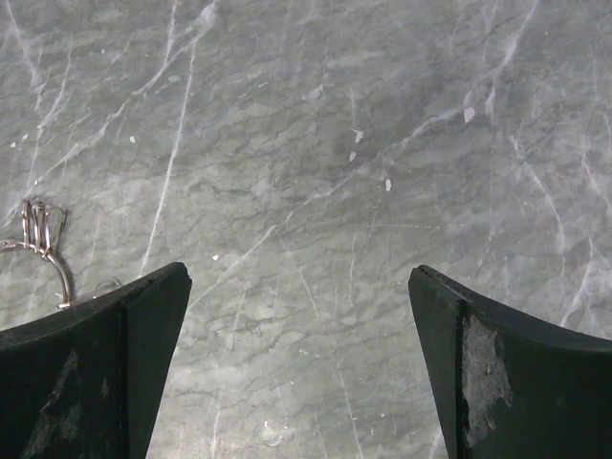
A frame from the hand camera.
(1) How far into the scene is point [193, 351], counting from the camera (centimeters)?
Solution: Approximately 25.5 cm
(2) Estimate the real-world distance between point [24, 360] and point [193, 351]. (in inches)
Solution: Approximately 8.0 in
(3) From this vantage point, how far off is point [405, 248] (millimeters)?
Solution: Approximately 253 mm
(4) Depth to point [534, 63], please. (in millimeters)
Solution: Approximately 261 mm
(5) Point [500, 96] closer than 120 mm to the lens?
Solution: No
